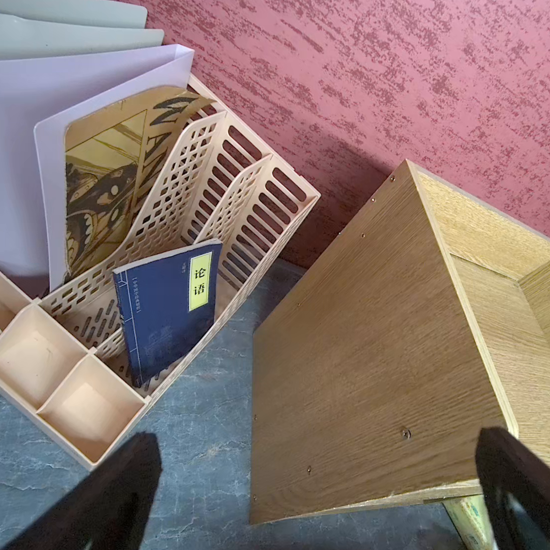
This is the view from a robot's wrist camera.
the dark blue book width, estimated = 132 mm
